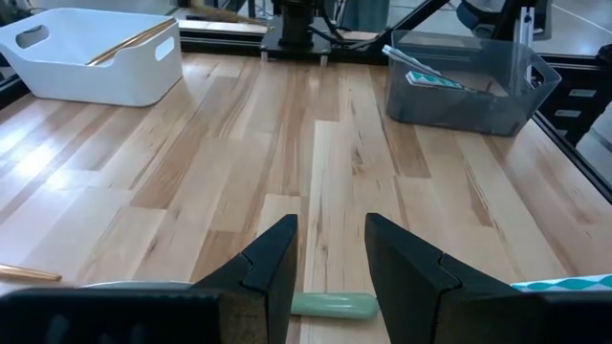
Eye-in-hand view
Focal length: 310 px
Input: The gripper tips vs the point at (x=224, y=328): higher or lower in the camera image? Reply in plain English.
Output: In the camera image, the gripper tips appear higher than the point at (x=224, y=328).
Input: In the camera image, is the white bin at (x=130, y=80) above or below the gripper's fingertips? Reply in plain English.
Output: The white bin at (x=130, y=80) appears above the gripper's fingertips in the camera image.
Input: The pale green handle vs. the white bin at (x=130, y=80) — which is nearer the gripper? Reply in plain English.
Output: The closer one is the pale green handle.
